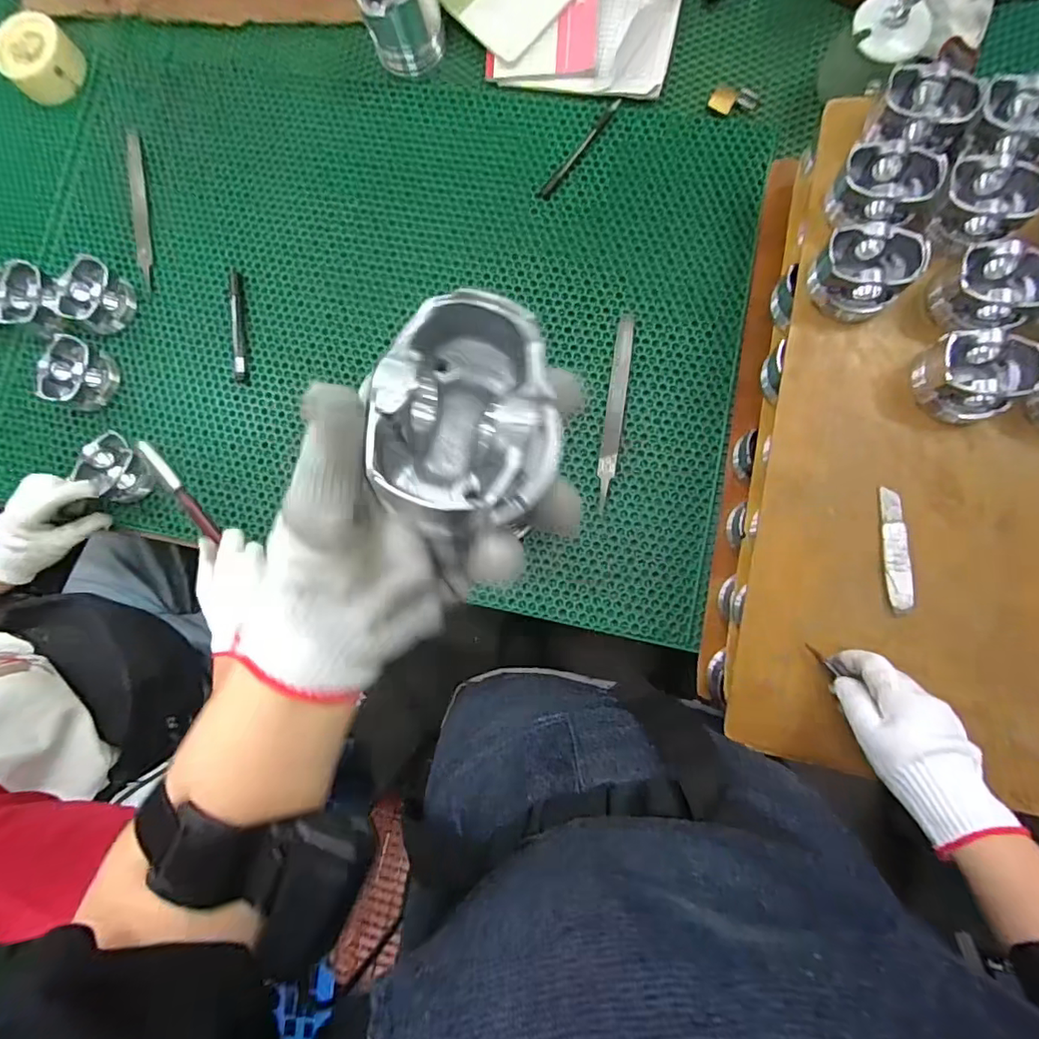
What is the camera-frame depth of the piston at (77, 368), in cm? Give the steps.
Edges: (34, 374), (120, 374)
Physical size across the view ≈ 11.0 cm
Size in pixels = 120 − 34 = 86 px
Focal length ≈ 530 px
Distance from the camera = focal length × physical size / size in pixels = 530 × 11.0 / 86 = 67.8 cm
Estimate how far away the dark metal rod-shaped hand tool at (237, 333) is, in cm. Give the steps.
Edges: (235, 271), (240, 383)
Physical size across the view ≈ 14.4 cm
Size in pixels = √((240 − 235)² + (383 − 271)²) = 112 px
Distance from the camera = focal length × physical size / size in pixels = 530 × 14.4 / 112 = 68.1 cm
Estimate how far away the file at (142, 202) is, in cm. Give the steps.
Edges: (132, 131), (148, 292)
Physical size across the view ≈ 21.7 cm
Size in pixels = √((148 − 132)² + (292 − 131)²) = 162 px
Distance from the camera = focal length × physical size / size in pixels = 530 × 21.7 / 162 = 71.0 cm
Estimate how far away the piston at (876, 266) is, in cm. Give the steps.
Edges: (809, 271), (925, 271)
Physical size across the view ≈ 10.6 cm
Size in pixels = 925 − 809 = 116 px
Distance from the camera = focal length × physical size / size in pixels = 530 × 10.6 / 116 = 48.4 cm
